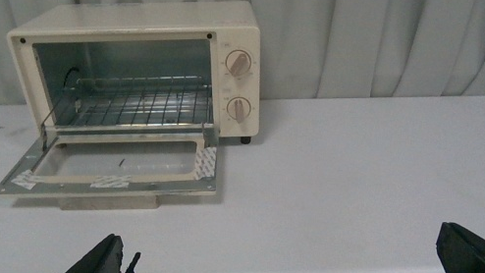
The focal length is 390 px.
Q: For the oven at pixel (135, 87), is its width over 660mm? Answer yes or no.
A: No
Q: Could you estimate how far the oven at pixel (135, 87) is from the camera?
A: 75.8cm
